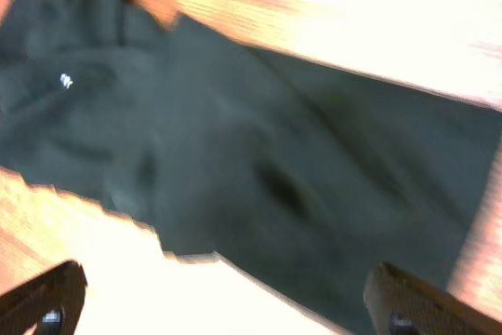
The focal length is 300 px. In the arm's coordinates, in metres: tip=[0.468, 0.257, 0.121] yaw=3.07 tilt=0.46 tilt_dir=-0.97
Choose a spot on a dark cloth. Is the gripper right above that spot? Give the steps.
Dark cloth: pixel (295, 166)
Spot straight below the gripper: (277, 205)
Error right in the picture ~ 0.012 m
Error up in the picture ~ 0.027 m
Picture right, in the arm's axes = (cos(yaw), sin(yaw)) = (cos(3.07), sin(3.07)) = (-0.997, 0.072)
Picture up, in the arm's axes = (-sin(yaw), cos(yaw)) = (-0.072, -0.997)
Move = error right * picture right + error up * picture up = 0.012 * (-0.997, 0.072) + 0.027 * (-0.072, -0.997) = (-0.014, -0.026) m
Target = tip + move = (0.468, 0.257) + (-0.014, -0.026) = (0.454, 0.231) m
Distance to move = sqrt((-0.014)**2 + (-0.026)**2) = 0.030 m
Lined up (within 0.02 m)? 0.030 >= 0.02, so no
